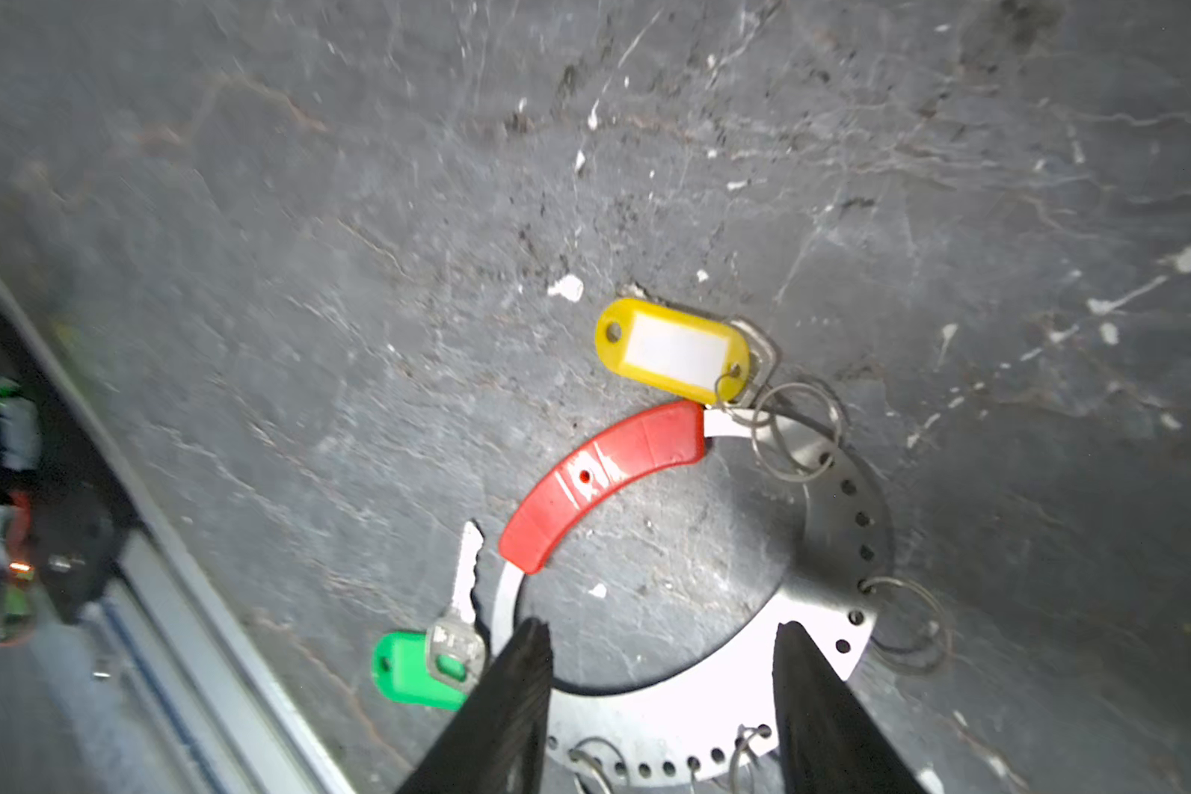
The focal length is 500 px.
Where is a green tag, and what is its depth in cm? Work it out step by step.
Location: (410, 671)
Edge pixels: (384, 635), (432, 707)
Size in the image = sqrt((432 - 384)^2 + (707 - 635)^2) = 87 px
Real size ≈ 3.0 cm
Distance from the camera = focal length * real size / size in the image = 500 * 3.0 / 87 = 17.2 cm
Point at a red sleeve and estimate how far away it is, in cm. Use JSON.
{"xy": [605, 476], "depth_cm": 15.4}
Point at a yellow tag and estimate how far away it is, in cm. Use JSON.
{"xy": [672, 349], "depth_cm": 14.8}
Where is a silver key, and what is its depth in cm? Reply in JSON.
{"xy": [460, 605], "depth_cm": 17.6}
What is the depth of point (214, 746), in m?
0.224
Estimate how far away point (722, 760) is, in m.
0.144
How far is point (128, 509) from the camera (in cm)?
24.8
